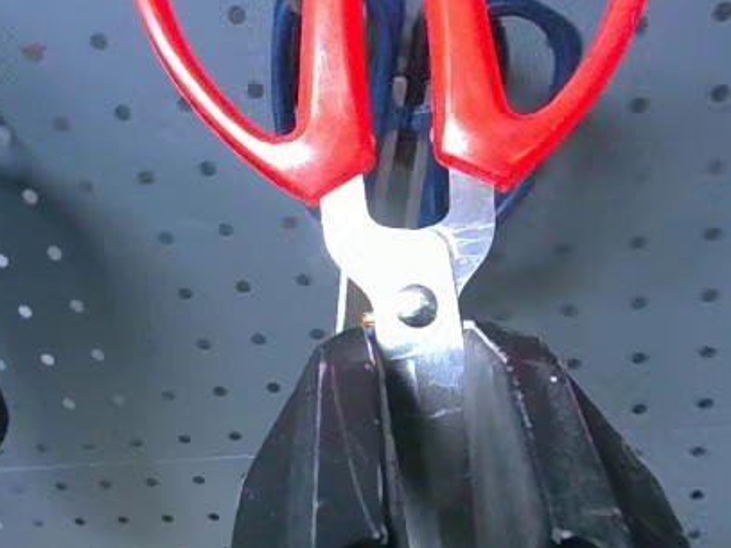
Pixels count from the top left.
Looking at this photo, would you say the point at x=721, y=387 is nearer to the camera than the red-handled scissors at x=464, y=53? no
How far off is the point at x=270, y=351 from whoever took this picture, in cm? approx. 28.0 cm
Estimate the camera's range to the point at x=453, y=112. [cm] approx. 10.2 cm
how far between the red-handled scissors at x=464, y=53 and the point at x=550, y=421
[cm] approx. 5.4 cm
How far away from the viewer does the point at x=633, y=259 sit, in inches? approx. 9.5 in
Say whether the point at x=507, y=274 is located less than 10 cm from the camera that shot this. no
